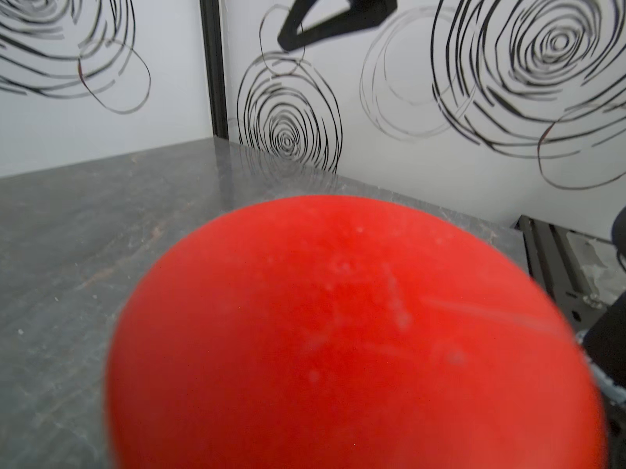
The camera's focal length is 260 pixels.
(1) Compute the depth of the spot at (26, 306) in camera coordinates. I need it in centimeters. Use a full sentence.
Solution: The camera is separated from the spot at (26, 306) by 23.0cm.
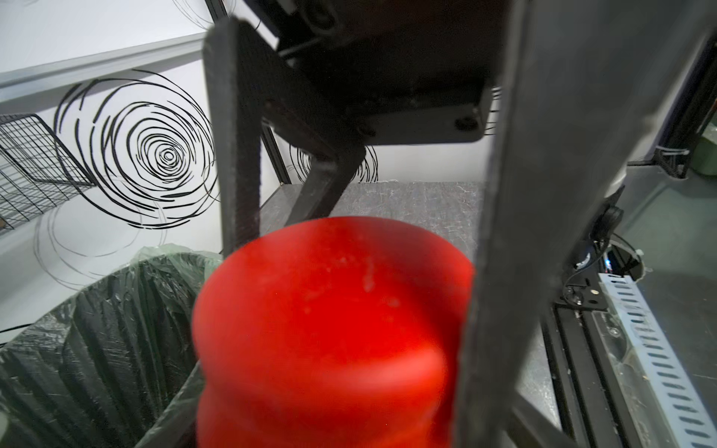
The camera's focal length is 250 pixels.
(2) Compute the depth of the spot at (110, 358) in camera coordinates. I need it in centimeters. Use a full sentence.
Solution: The camera is separated from the spot at (110, 358) by 22.3cm.
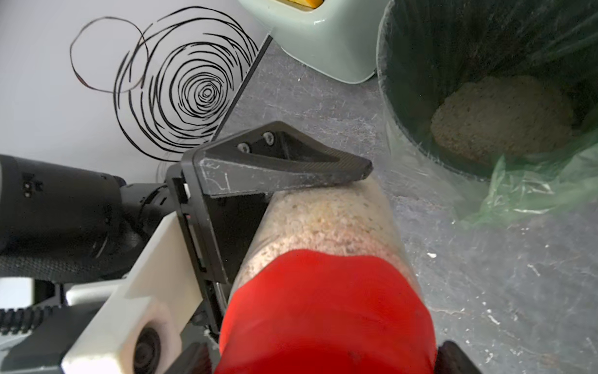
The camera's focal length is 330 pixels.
(3) Compute the depth of the spot at (573, 228) in camera coordinates. I need it in centimeters. Use a full sentence.
Solution: The camera is separated from the spot at (573, 228) by 35.8cm.
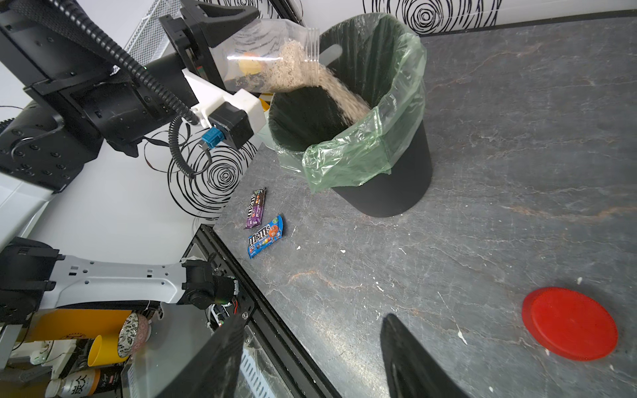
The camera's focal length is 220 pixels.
(4) Compute the depth of the spot at (463, 332) in camera coordinates. I need it in centimeters. Use a full sentence.
Solution: The camera is separated from the spot at (463, 332) by 31.1cm.
